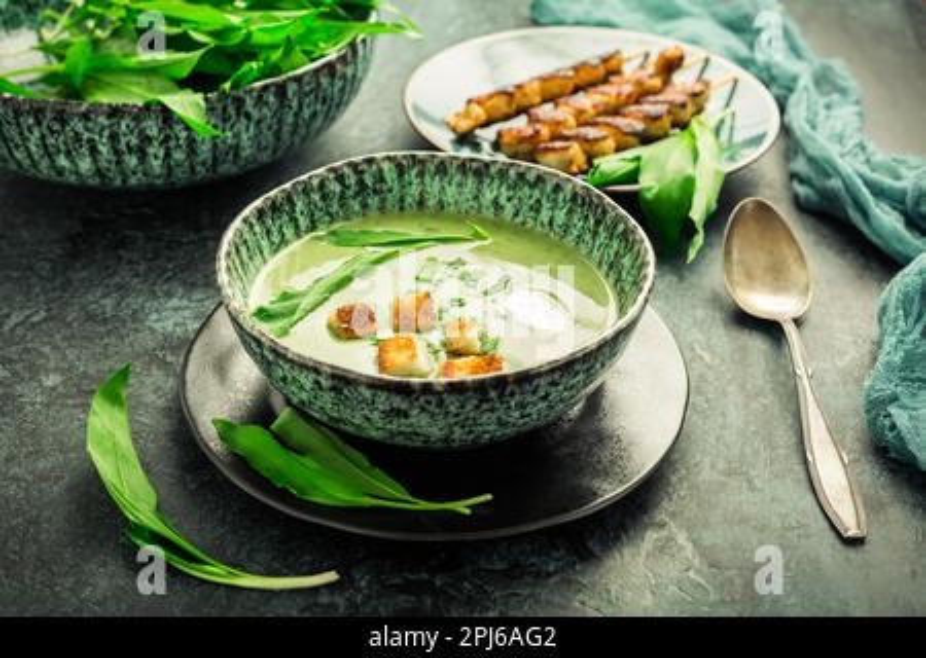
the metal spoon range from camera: 69.9 cm
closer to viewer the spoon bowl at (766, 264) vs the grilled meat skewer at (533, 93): the spoon bowl
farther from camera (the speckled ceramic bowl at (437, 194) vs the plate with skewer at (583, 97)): the plate with skewer
